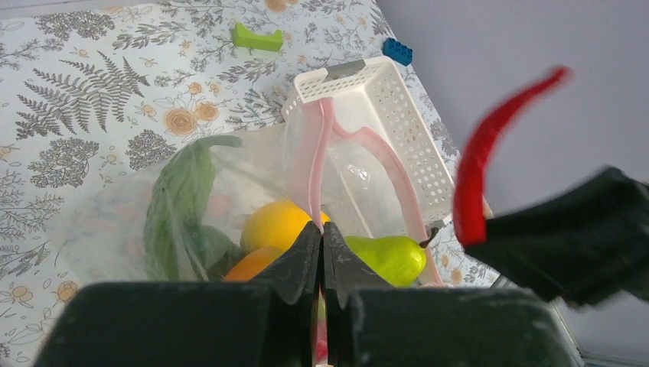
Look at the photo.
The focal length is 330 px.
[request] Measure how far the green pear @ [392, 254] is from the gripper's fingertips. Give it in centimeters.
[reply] Distance from the claw tips to the green pear @ [392, 254] is estimated at 8.7 centimeters.
